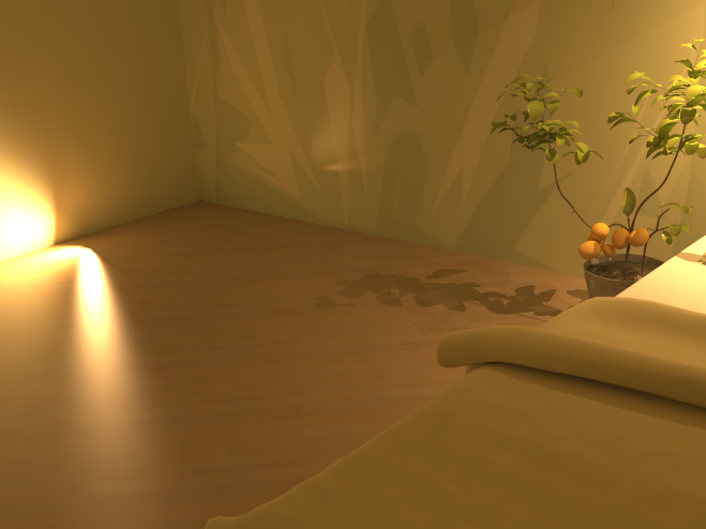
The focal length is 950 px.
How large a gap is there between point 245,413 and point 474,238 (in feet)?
5.05

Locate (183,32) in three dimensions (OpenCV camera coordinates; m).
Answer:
(-0.84, -1.15, 4.71)

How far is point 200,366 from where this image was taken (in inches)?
120

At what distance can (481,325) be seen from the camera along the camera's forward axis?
324cm

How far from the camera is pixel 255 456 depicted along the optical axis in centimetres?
249

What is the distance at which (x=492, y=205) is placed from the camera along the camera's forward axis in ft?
12.5

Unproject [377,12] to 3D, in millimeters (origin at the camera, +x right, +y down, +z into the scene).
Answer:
(101, -1038, 3906)

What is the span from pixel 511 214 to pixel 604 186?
422mm

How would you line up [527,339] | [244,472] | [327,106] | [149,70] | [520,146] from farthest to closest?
1. [149,70]
2. [327,106]
3. [520,146]
4. [244,472]
5. [527,339]

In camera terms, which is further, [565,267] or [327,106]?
[327,106]

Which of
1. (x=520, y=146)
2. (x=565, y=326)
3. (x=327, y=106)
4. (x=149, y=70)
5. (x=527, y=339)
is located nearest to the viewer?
(x=527, y=339)

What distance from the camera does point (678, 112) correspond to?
2.79 m

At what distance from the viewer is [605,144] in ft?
11.2

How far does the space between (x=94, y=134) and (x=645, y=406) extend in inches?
130

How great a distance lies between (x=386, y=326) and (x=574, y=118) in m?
1.04

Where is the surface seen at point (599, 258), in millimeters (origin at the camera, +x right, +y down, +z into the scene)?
(800, -19, 3091)

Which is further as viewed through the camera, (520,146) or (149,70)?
(149,70)

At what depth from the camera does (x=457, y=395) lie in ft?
6.02

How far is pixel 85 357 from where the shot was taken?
10.3 feet

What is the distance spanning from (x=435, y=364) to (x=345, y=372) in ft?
0.92

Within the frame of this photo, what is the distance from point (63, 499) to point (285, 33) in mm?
2556

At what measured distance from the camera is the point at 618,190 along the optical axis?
3.44 m
